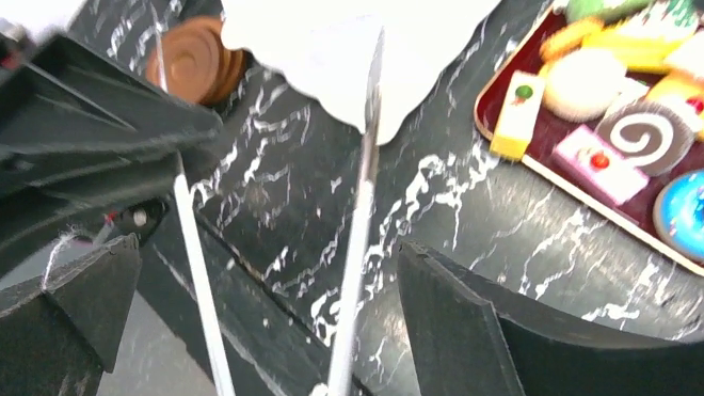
- To bring the blue donut and the gripper together by moving only the gripper, which way should it go in the camera view: right or left?
- right
- Compared with the spot now at the image centre, does the blue donut slip out of the picture later or earlier when the camera turns left?
- earlier
